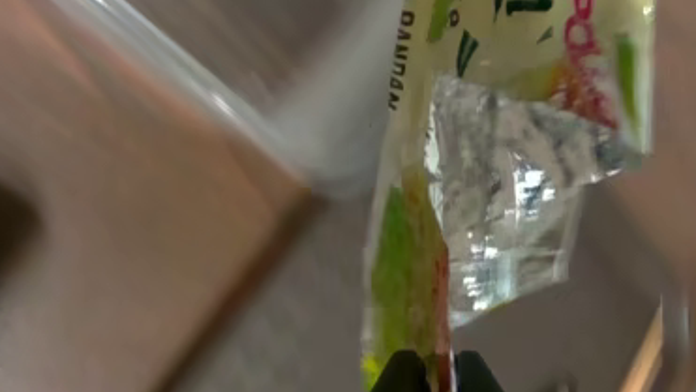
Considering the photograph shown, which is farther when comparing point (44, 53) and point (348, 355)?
point (348, 355)

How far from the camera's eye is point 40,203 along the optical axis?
0.24 meters

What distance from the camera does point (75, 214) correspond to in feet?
0.82

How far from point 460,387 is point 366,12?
0.24m

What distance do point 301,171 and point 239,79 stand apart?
5.0 cm

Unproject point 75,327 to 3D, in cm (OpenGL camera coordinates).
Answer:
(-10.3, -5.0, -25.4)

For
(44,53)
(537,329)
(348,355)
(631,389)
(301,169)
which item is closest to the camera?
(44,53)

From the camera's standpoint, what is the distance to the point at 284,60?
0.28m

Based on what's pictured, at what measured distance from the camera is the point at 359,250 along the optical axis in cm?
30.4

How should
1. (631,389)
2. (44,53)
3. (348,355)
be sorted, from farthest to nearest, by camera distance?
(631,389), (348,355), (44,53)

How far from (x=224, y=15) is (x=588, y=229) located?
0.832 feet

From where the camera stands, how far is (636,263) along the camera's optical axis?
39.9cm

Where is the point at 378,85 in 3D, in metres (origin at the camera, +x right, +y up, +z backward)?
(0.016, 0.055, -0.301)

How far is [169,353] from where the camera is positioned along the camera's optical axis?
27.1cm

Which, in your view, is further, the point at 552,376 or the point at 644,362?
the point at 644,362

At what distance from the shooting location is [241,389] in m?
0.29

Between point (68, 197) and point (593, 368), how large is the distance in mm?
324

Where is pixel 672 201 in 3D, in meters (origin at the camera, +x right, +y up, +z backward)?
(0.236, -0.005, -0.416)

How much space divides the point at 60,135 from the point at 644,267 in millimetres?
358

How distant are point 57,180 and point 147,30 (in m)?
0.07

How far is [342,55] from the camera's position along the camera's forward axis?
0.29m

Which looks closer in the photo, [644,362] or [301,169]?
[301,169]

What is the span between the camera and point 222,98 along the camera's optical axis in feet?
0.88
